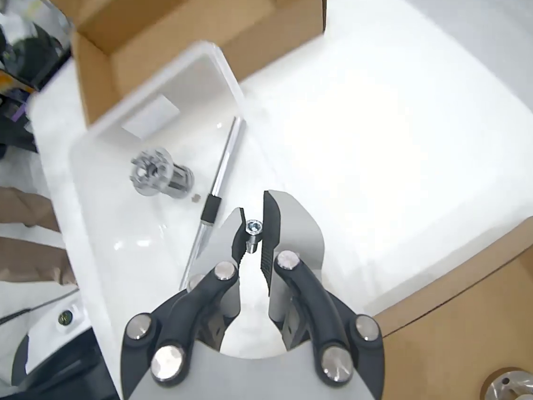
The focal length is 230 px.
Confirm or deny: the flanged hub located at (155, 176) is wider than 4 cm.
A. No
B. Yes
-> B
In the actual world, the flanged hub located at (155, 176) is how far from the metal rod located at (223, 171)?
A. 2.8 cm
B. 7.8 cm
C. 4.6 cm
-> B
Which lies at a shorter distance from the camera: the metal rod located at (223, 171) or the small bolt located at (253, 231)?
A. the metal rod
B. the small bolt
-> B
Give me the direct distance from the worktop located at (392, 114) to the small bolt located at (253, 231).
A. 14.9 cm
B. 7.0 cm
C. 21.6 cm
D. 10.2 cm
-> C
